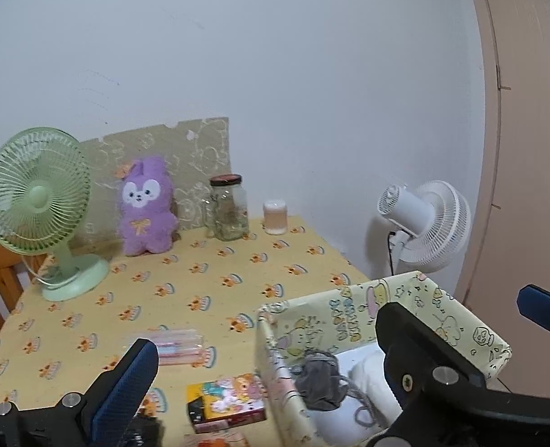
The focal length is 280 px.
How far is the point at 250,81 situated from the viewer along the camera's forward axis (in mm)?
646

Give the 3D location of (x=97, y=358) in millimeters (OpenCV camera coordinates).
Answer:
(-243, 175, 289)

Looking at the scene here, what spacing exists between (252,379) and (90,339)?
266 mm

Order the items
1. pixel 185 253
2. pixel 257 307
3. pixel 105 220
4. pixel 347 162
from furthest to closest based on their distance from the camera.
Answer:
1. pixel 347 162
2. pixel 105 220
3. pixel 185 253
4. pixel 257 307

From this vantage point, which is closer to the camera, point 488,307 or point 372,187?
point 372,187

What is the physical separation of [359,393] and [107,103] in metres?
0.749

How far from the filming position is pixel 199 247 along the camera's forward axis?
610 millimetres

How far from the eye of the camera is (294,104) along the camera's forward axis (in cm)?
70.1

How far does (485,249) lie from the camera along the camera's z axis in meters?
0.988

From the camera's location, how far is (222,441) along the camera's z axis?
0.588 feet

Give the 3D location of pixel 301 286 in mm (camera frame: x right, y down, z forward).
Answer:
(44, 103, 451)

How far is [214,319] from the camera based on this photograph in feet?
1.233

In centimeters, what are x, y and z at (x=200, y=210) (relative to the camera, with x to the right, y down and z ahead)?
(-19.5, -3.6, 71.6)

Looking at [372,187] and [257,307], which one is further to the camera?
[372,187]

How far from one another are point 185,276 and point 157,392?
0.843 feet

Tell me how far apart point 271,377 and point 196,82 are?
655mm

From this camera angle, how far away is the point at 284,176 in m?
0.761

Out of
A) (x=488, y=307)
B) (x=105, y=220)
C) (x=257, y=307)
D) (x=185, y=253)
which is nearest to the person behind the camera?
(x=257, y=307)

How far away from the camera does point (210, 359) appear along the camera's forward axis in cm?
30.3

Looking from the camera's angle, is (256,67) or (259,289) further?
(256,67)

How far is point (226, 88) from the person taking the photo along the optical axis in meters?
0.636

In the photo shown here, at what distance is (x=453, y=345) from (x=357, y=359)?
0.110 meters

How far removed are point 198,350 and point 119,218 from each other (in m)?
0.495
